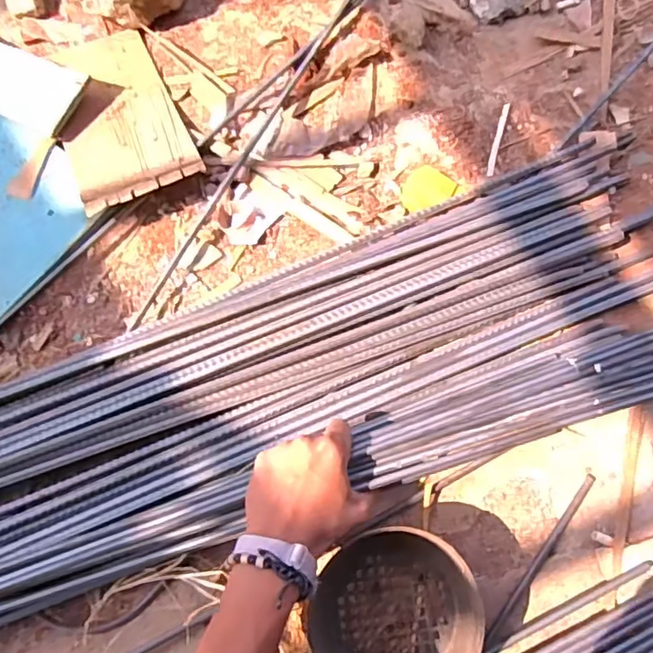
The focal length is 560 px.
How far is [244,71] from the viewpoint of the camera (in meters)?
0.68

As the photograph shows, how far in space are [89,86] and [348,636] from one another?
0.64m

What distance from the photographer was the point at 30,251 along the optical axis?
0.63m

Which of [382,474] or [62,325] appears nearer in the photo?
[382,474]

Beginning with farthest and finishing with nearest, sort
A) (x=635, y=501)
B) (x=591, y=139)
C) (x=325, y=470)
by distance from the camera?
(x=591, y=139) → (x=635, y=501) → (x=325, y=470)

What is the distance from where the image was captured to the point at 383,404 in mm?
544

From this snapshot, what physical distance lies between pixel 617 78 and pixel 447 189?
0.802ft

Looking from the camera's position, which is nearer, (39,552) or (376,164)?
(39,552)

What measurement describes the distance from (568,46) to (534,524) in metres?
0.54

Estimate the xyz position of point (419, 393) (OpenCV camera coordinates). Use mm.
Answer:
(93, 68, 548)

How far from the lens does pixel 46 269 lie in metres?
0.63

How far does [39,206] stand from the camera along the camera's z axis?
2.098 ft

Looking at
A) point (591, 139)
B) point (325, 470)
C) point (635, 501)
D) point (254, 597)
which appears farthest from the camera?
point (591, 139)

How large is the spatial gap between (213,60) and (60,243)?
278 millimetres

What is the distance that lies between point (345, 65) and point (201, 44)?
6.92 inches

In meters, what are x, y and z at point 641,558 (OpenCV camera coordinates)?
(0.290, 0.214, 0.483)

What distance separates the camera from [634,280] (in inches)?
22.30

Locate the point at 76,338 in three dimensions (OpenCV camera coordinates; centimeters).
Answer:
(-26.1, 1.4, 61.4)

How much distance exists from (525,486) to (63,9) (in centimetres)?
75.6

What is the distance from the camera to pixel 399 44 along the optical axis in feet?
2.16

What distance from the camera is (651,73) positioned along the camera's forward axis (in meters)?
0.63

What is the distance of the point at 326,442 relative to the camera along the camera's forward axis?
45.3cm

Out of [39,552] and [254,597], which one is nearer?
[254,597]
